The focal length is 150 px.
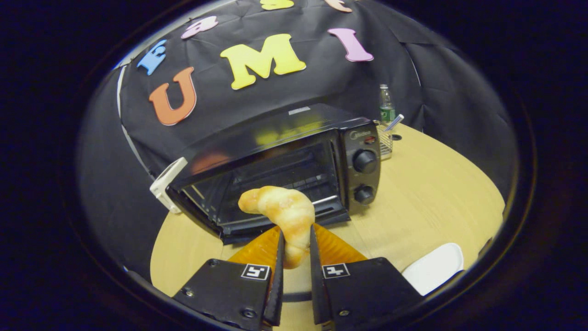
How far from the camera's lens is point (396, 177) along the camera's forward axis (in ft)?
1.01

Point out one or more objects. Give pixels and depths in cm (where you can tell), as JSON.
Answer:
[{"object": "croissant", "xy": [282, 211], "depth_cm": 14.0}, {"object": "wire basket", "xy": [385, 140]}, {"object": "bottle", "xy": [387, 105], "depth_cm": 42.2}, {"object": "white tray", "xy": [434, 267]}]

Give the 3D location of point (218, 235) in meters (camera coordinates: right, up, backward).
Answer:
(-0.161, -0.159, -0.250)

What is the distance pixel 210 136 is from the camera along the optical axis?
0.59 m

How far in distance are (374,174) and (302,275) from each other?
0.23 metres

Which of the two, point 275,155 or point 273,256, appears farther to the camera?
point 275,155

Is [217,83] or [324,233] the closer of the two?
[324,233]

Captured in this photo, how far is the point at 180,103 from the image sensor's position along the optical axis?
46.5cm

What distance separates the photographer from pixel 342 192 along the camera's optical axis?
23.6 centimetres

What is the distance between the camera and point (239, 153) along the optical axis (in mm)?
194

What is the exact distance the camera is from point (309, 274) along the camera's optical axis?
0.610ft

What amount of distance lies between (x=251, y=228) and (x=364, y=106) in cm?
74.5

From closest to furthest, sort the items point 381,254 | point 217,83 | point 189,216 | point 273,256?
point 273,256 < point 381,254 < point 189,216 < point 217,83

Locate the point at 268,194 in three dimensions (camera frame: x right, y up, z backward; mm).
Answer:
(-28, -30, -154)

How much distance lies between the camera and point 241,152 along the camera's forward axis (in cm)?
19.5

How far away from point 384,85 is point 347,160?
0.48m

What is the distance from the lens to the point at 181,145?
22.40 inches

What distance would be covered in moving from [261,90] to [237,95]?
10.9 centimetres
